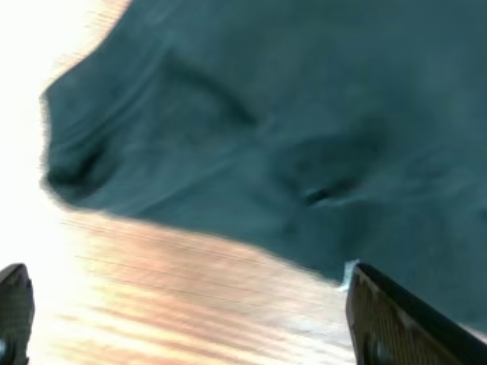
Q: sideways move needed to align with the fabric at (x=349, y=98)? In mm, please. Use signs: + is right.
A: +64
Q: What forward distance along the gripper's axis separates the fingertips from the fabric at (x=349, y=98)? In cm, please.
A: 10.0
